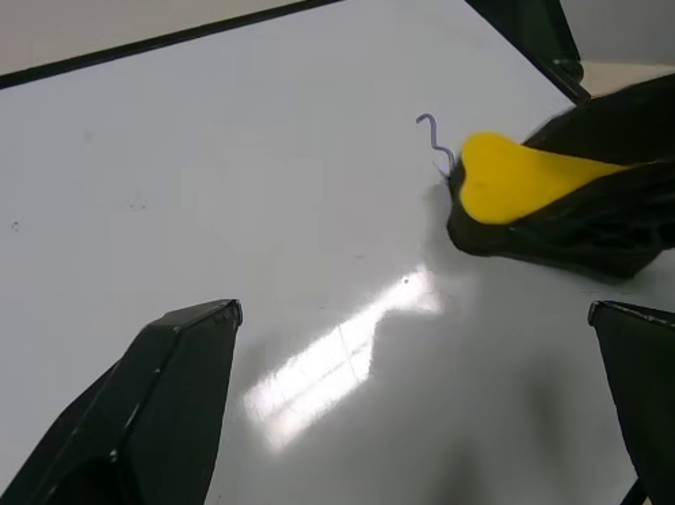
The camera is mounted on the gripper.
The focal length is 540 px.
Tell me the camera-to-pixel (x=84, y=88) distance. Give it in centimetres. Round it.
16 cm
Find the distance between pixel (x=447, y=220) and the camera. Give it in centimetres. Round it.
17 cm
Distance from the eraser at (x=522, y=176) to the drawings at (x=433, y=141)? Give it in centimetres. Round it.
4 cm
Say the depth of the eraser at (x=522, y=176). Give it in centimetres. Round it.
16 cm
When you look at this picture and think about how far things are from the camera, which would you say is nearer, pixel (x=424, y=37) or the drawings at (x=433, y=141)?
The drawings at (x=433, y=141)
